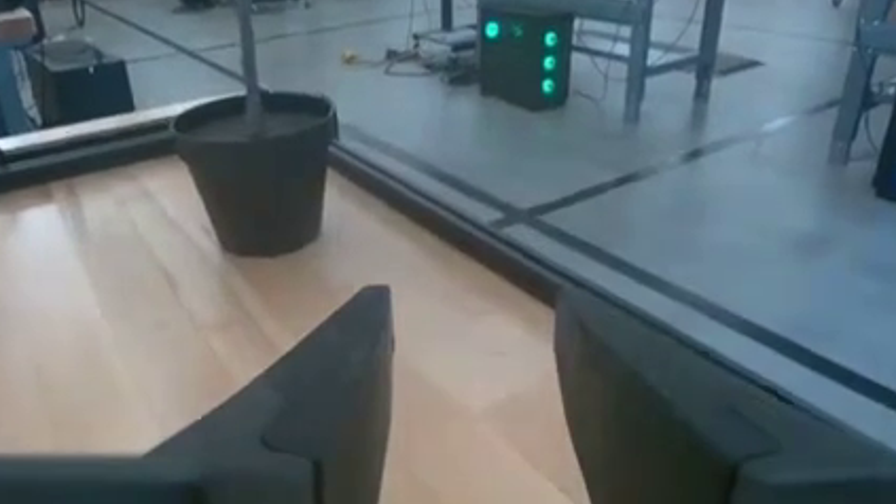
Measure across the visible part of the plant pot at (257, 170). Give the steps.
Actual size ≈ 9.5 cm
Opposite edges: (191, 174), (325, 174)
Apparent size = 325 − 191 = 134 px
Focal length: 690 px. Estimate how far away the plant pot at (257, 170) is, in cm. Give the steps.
Depth = focal length × actual size ÷ apparent size = 690 × 9.5 ÷ 134 = 48.9 cm
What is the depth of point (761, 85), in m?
3.550
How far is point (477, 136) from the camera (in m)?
3.162
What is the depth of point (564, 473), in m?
0.312
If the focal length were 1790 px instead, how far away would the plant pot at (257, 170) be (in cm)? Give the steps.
Depth = focal length × actual size ÷ apparent size = 1790 × 9.5 ÷ 134 = 126.9 cm
